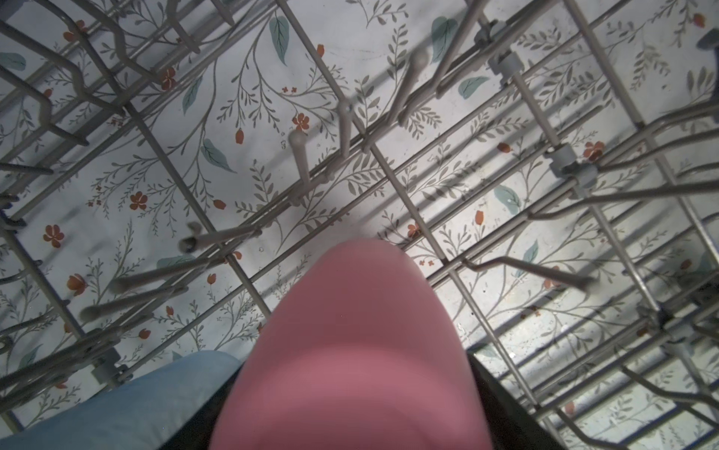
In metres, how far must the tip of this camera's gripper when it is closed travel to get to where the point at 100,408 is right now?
0.101

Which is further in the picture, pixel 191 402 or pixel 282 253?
pixel 282 253

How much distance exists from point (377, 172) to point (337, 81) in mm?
68

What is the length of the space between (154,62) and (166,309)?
0.174 meters

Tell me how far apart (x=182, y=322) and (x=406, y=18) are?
0.272 metres

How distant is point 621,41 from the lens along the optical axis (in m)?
0.178

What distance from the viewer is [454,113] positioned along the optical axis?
0.600ft

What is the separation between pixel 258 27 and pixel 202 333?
22.0 cm

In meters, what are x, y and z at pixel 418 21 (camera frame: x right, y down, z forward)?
(0.042, -0.137, 0.181)

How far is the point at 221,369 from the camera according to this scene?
0.480ft

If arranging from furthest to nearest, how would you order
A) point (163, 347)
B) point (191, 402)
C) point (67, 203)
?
point (67, 203) → point (163, 347) → point (191, 402)

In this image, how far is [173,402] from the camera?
11.2 centimetres

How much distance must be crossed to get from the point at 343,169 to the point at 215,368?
0.142m

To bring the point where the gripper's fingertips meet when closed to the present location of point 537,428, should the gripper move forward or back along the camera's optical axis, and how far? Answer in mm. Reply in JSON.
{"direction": "back", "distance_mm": 32}

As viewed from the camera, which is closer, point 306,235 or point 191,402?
point 191,402

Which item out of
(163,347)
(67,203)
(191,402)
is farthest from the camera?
(67,203)

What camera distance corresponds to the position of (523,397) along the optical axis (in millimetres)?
190

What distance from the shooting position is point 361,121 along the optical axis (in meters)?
0.185

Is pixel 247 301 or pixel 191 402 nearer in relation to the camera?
pixel 191 402

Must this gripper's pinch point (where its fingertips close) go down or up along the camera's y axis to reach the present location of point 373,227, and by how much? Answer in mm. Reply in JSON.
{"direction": "up", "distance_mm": 50}

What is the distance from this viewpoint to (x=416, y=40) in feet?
0.595

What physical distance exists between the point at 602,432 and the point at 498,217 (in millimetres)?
172

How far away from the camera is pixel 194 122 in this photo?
18.9 centimetres

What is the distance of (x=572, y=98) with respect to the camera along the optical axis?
181mm

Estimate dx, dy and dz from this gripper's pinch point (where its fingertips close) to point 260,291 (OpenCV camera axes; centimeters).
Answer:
(-7.6, -0.3, 9.9)

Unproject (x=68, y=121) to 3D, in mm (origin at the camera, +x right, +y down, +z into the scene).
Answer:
(-222, -74, 191)

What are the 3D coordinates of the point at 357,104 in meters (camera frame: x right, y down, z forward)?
(-0.002, -0.082, 0.184)
